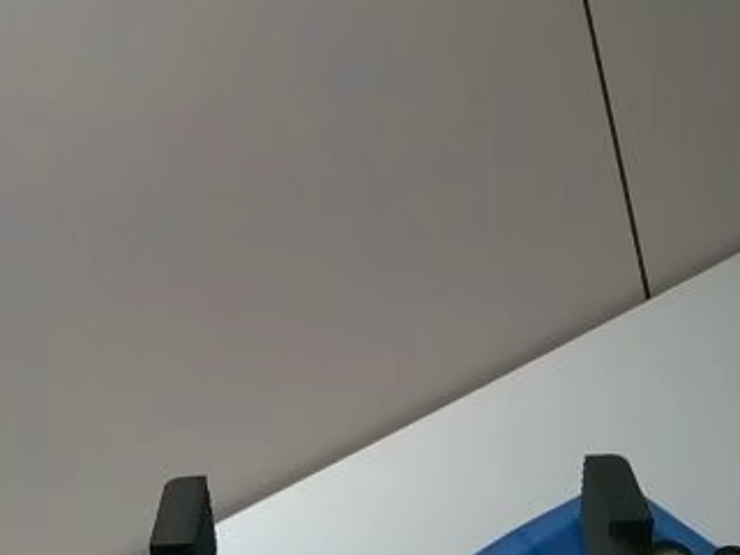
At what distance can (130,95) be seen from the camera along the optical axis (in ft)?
1.659

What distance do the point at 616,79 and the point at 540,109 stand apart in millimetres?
65

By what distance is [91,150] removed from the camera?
0.504 metres

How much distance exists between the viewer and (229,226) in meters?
0.548

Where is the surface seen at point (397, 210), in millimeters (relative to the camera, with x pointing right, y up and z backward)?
(18, 44, -593)

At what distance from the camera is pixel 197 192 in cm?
53.5

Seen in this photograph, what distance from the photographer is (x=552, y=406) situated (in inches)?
23.62

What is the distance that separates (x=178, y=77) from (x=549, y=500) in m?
0.317

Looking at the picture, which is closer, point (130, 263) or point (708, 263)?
point (130, 263)

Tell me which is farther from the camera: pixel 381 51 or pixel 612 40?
pixel 612 40

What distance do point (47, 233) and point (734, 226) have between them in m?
0.511

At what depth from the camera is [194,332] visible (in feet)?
1.821

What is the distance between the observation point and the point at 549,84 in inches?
24.27

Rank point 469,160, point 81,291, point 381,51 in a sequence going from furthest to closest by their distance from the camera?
point 469,160 > point 381,51 > point 81,291

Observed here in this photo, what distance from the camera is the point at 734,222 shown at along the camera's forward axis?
0.714 metres

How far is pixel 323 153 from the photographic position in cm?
56.2

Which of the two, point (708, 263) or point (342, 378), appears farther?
point (708, 263)

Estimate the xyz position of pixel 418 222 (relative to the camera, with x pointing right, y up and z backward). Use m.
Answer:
(0.032, 0.037, -0.601)

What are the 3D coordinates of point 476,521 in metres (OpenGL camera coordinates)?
(0.058, -0.134, -0.518)

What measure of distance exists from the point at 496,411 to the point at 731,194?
266mm

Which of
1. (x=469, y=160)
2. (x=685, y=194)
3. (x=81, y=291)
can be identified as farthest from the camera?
(x=685, y=194)

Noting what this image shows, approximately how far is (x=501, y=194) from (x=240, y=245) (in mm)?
186

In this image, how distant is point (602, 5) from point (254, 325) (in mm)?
322
